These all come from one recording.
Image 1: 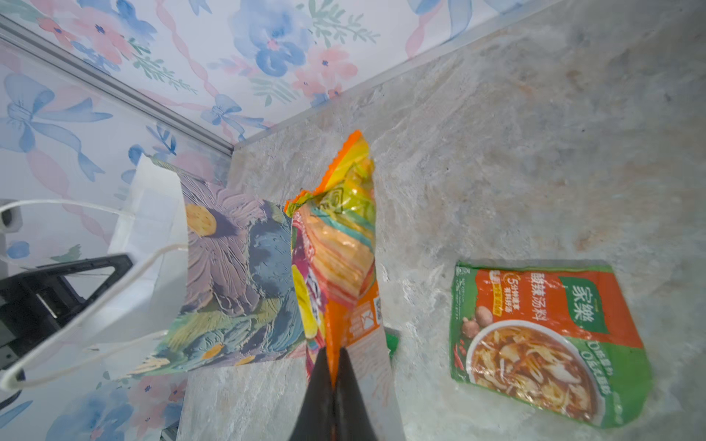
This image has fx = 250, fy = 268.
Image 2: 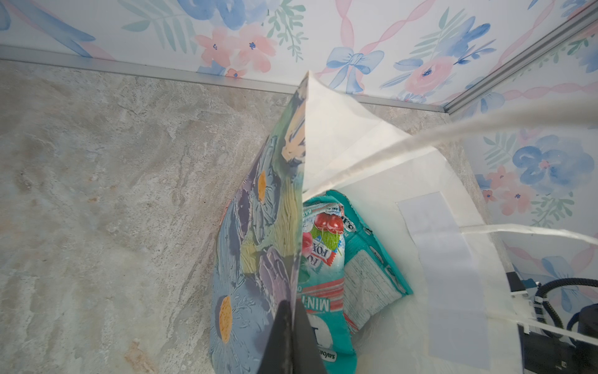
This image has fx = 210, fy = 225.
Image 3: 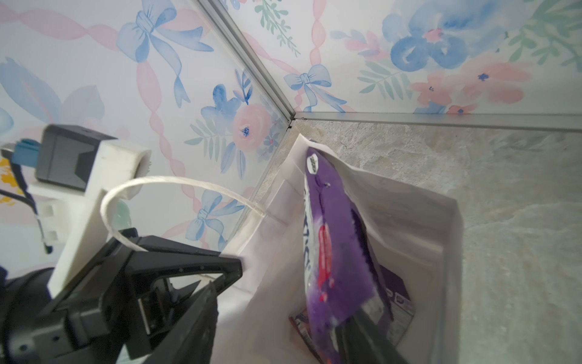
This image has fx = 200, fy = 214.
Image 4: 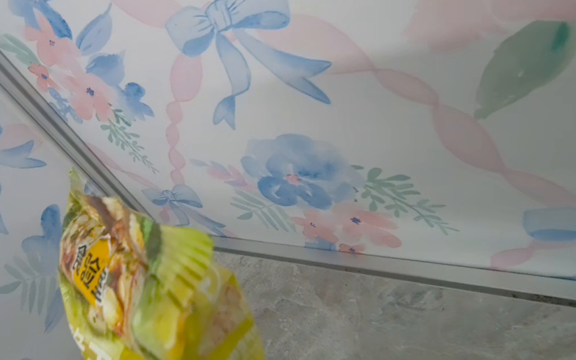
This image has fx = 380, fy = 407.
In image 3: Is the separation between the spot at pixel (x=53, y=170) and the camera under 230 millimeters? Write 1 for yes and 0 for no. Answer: 1
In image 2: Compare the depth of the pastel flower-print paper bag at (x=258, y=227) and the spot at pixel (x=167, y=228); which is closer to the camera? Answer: pastel flower-print paper bag at (x=258, y=227)
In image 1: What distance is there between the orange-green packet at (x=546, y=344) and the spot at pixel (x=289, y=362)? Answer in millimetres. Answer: 357
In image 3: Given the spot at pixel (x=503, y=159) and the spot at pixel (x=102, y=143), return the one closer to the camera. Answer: spot at pixel (x=102, y=143)
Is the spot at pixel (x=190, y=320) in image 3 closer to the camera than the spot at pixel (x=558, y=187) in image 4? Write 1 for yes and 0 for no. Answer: 1
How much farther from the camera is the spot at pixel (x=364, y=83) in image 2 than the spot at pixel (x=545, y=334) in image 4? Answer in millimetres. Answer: 89
